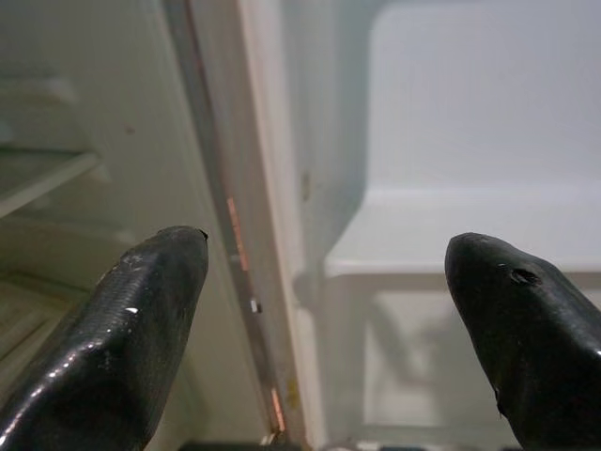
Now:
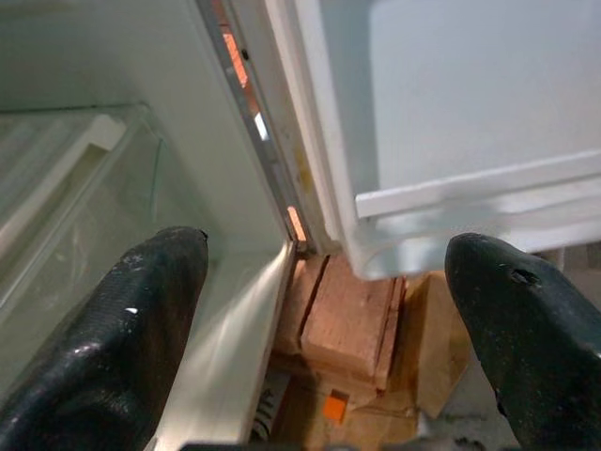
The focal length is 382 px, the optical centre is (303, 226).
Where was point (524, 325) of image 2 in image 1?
on the gripper
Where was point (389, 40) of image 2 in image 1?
[393, 316]
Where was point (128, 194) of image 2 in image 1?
hidden
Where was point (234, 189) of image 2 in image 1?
[227, 384]
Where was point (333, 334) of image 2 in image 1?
out of view
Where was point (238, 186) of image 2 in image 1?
[232, 383]
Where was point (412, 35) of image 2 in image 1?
[414, 318]
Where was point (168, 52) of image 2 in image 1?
hidden
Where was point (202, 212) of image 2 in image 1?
[191, 395]
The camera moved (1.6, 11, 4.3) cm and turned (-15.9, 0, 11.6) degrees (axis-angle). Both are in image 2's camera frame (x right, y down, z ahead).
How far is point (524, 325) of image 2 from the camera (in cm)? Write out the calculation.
In image 1: it moves with the camera, so can't triangulate
Estimated depth ~ 6.9 cm
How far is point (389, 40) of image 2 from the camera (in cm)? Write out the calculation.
In image 1: (393, 316)
Lens distortion: small
Corrected for the turn = (393, 316) rotated by (15.9, 0, -11.6) degrees = (397, 190)
Parallax in y = 190 - 40 = 150 px
Pixels from centre = 190 - 226 = -36 px
Depth = (focal length * move down - pixels from centre * move ahead) / parallax = (382 * 11 - (-36) * 4.3) / 150 = (4202 - (-154.8)) / 150 = 4356.8 / 150 = 29.0 cm
